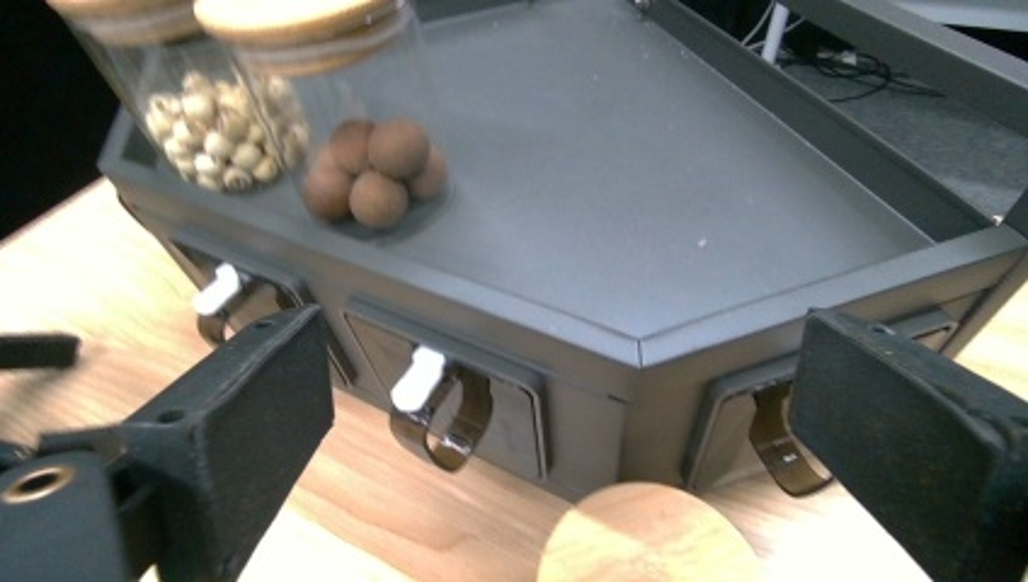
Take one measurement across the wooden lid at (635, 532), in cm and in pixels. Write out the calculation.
True span ≈ 5.7 cm
Edges: (551, 532), (738, 532)
Span in pixels = 738 - 551 = 187 px
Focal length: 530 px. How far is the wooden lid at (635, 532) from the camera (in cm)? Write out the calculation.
Depth = focal length * true span / span in pixels = 530 * 5.7 / 187 = 16.2 cm
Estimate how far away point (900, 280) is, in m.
0.149
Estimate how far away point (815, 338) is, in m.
0.085
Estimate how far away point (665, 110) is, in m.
0.252
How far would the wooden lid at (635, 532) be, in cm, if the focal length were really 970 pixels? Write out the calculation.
Depth = focal length * true span / span in pixels = 970 * 5.7 / 187 = 29.6 cm
